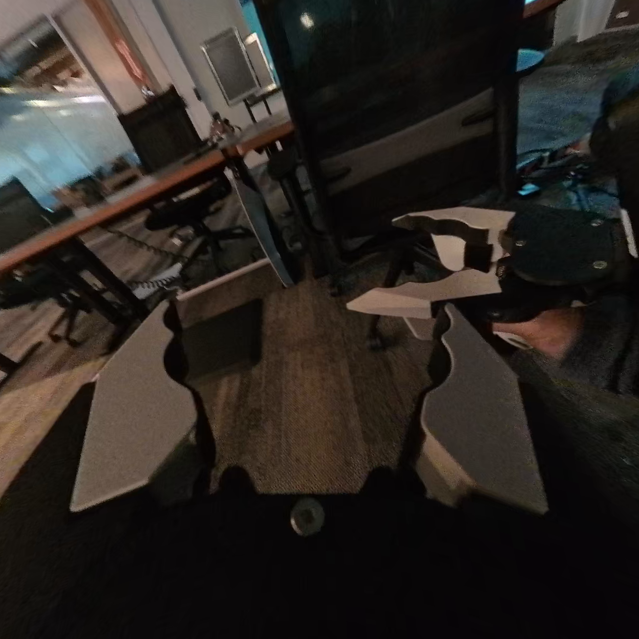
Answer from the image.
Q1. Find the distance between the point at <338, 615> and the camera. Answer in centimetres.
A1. 3.9 cm

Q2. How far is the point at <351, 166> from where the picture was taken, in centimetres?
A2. 71.9 cm

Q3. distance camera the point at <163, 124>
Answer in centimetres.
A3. 183.5 cm

